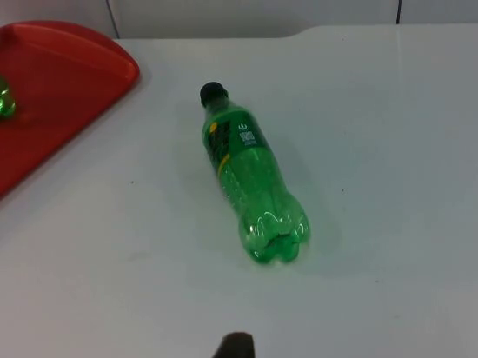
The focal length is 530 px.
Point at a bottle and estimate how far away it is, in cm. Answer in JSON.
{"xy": [273, 219], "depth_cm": 44.9}
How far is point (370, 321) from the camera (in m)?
0.428
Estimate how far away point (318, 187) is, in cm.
52.9
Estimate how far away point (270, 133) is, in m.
0.588
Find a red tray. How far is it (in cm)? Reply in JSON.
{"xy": [66, 73], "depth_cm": 67.8}
